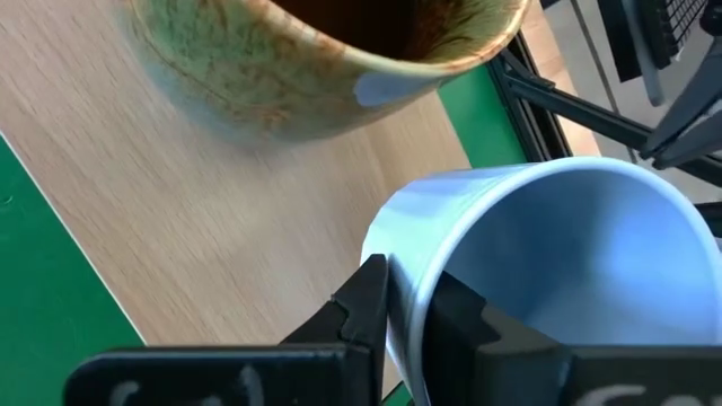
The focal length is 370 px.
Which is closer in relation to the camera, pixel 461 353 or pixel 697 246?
pixel 461 353

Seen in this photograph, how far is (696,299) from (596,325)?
2.9 centimetres

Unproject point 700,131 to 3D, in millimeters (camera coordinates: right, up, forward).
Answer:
(119, 27, 128)

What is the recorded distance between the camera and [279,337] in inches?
6.68

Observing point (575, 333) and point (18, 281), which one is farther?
point (18, 281)

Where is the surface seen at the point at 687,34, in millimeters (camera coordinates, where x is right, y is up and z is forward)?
(537, 287, 601)

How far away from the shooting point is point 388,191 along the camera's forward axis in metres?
0.206

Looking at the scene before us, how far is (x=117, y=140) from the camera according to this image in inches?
5.62

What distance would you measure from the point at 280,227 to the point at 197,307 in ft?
0.161

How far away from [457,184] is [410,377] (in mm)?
51

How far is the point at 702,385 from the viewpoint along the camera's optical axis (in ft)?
0.116

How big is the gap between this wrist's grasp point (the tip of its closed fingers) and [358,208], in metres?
0.088

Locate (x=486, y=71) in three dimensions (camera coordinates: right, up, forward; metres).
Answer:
(0.161, 0.178, 0.478)

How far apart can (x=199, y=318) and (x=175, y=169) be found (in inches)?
2.50

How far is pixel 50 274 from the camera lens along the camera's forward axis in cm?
23.7

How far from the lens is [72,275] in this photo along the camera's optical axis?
24.3 cm

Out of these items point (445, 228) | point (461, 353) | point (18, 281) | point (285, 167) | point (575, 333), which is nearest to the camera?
point (461, 353)

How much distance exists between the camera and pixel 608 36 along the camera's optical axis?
0.618 meters

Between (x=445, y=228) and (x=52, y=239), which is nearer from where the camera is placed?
(x=445, y=228)

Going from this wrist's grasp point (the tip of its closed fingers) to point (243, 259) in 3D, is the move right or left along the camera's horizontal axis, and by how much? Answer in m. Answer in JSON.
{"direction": "left", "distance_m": 0.064}

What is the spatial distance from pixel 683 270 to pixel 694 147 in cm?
5.4

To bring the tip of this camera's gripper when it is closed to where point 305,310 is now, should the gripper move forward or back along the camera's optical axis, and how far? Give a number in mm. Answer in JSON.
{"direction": "forward", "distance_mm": 67}

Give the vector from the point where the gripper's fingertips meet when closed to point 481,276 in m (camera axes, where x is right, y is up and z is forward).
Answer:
(0.038, -0.010, 0.040)

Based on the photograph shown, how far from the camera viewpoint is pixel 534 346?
5.6 centimetres

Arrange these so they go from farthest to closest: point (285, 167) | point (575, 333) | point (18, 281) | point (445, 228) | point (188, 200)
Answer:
1. point (18, 281)
2. point (285, 167)
3. point (188, 200)
4. point (575, 333)
5. point (445, 228)

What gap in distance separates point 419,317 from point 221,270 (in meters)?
0.110

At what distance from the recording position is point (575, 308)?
0.418 feet
